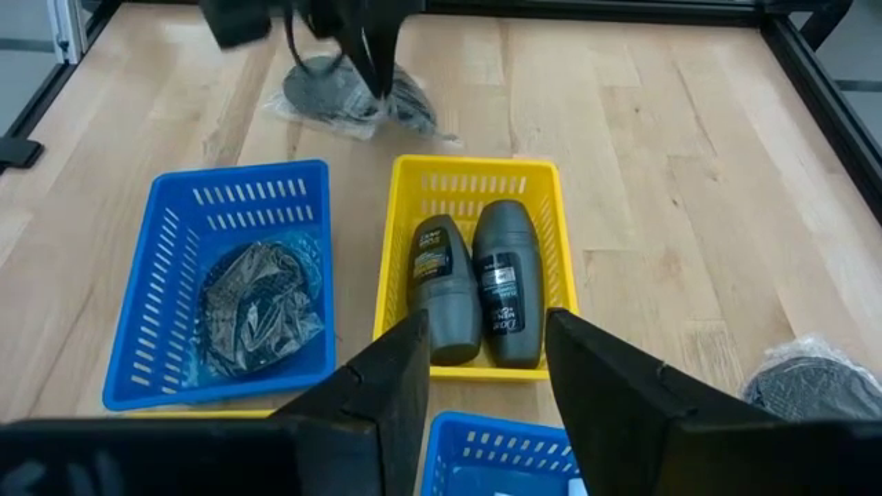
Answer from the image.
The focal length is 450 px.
On the horizontal axis of the image, the small blue tray at <498, 452> is positioned relative to the gripper on the right.
The vertical direction in the picture that takes the small blue tray at <498, 452> to the yellow tray at <474, 193> is up.
